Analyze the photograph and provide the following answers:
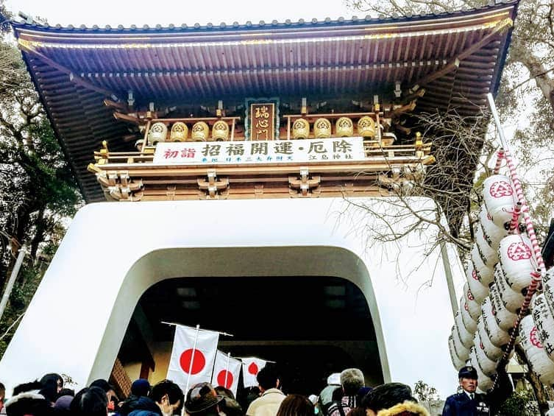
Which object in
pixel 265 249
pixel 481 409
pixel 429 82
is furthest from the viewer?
pixel 429 82

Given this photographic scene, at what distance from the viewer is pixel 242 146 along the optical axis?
8.33 metres

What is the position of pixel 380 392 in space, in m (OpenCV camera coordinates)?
(0.54, 0.97, 2.60)

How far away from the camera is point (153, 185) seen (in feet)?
27.7

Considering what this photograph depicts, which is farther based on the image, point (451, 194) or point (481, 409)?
point (451, 194)

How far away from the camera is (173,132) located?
901 cm

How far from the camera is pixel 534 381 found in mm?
6142

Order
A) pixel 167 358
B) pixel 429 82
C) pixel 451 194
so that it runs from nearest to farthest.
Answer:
pixel 451 194 → pixel 429 82 → pixel 167 358

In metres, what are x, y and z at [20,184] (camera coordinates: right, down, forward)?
(-7.57, -0.70, 14.21)

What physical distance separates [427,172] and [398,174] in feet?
1.73

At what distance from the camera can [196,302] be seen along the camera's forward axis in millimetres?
10203

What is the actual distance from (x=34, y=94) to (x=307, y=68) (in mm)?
10348

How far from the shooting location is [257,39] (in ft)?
26.3

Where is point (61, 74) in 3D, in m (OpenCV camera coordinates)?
(-3.99, -2.47, 8.93)

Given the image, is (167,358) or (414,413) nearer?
(414,413)

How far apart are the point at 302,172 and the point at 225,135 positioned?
1.82 meters

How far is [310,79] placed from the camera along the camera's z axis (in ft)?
28.7

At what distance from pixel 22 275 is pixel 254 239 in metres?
9.98

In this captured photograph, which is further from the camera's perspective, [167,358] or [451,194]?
[167,358]

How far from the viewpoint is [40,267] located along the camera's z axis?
49.2ft

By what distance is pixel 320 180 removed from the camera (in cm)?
810

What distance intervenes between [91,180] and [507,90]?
10465 mm

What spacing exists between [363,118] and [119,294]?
5.14m
